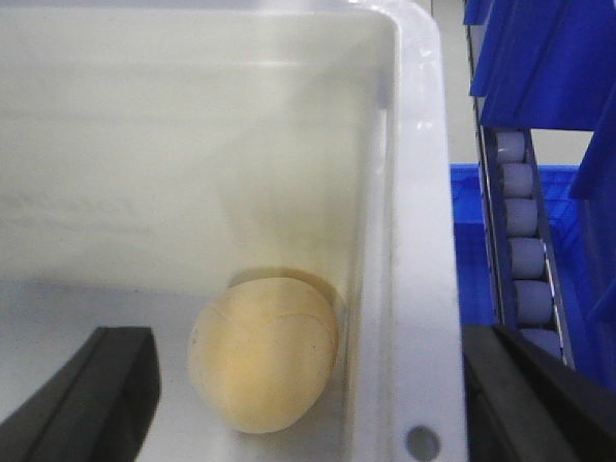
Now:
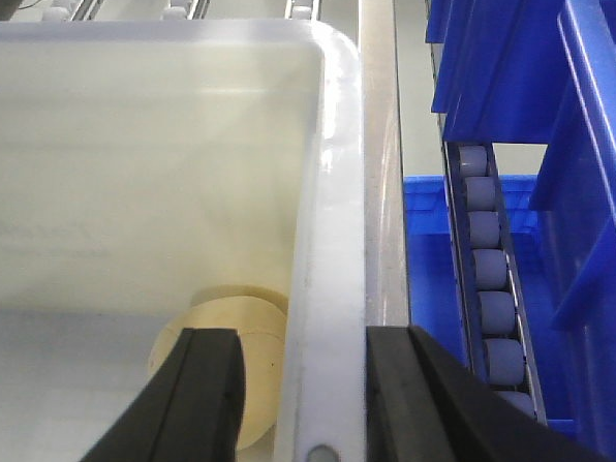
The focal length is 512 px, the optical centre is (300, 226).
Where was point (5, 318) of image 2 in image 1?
[43, 293]
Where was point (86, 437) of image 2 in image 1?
hidden
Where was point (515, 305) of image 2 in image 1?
[552, 295]
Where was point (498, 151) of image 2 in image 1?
[537, 138]
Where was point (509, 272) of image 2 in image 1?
[546, 261]
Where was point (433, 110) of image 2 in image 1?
[471, 93]
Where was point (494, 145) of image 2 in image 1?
[533, 131]
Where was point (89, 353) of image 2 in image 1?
hidden
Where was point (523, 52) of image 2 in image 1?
[570, 35]
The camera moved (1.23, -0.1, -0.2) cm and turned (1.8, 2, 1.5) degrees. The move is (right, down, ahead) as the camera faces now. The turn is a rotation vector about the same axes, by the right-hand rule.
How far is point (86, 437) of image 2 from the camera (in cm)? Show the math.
In image 1: hidden, so can't triangulate
Depth ≈ 33.3 cm
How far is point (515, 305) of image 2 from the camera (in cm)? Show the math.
In image 1: (552, 295)
Lens distortion: small
Without the rotation = (552, 295) rotated by (-1.8, -2, -1.5) degrees = (533, 304)
Parallax in x = 533 - 515 = 18 px
Pixels from centre = 533 - 300 = 233 px
Depth = (focal length × move right - pixels from centre × move ahead) / parallax = (512 × 1.23 - 233 × (-0.2)) / 18 = (629.76 - (-46.6)) / 18 = 676.36 / 18 = 37.6 cm
